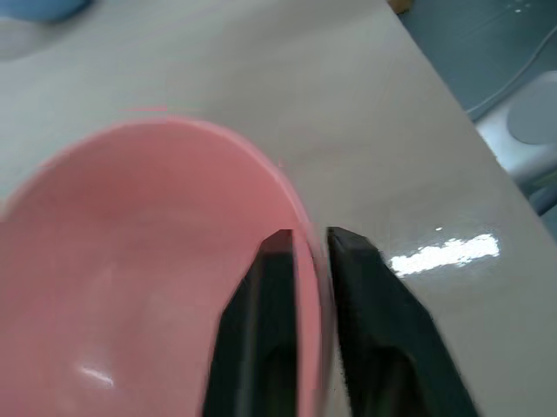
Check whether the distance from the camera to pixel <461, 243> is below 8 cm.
No.
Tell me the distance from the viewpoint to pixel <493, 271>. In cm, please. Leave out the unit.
14
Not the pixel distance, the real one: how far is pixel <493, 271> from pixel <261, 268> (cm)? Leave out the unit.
11
